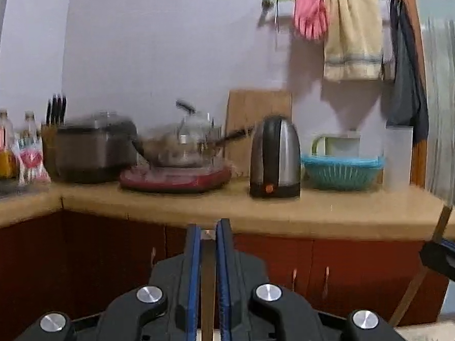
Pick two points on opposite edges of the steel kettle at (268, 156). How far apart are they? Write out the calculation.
Real span ≈ 13.9 cm
Edges: (251, 156), (300, 156)
Apparent span = 300 - 251 = 49 px
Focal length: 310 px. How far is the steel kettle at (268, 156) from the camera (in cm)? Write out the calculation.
Distance = focal length * real span / apparent span = 310 * 13.9 / 49 = 87.9 cm
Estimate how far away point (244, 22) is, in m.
1.23
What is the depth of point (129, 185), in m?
0.92
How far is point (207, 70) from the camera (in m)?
1.29
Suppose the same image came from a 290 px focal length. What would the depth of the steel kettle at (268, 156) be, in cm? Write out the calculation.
Distance = focal length * real span / apparent span = 290 * 13.9 / 49 = 82.3 cm
